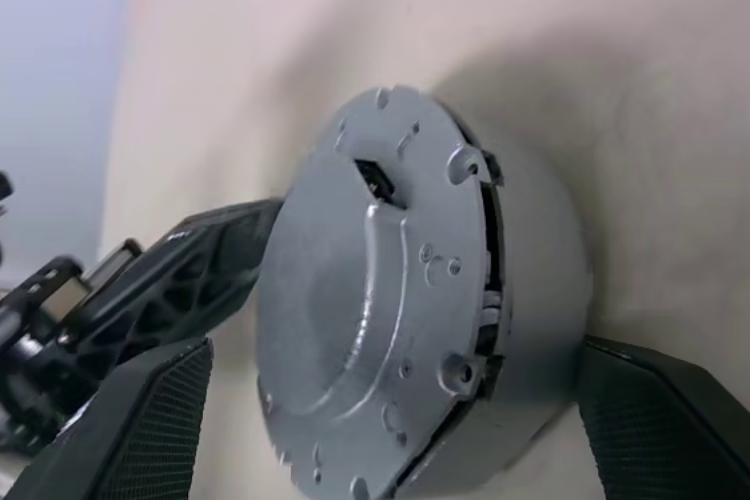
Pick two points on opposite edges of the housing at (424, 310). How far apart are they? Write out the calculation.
Physical size ≈ 7.0 cm
Endpoints: (424, 94), (424, 498)
Size in pixels = 498 − 94 = 404 px
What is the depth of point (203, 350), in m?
0.09
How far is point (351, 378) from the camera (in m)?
0.10
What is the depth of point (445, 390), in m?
0.08
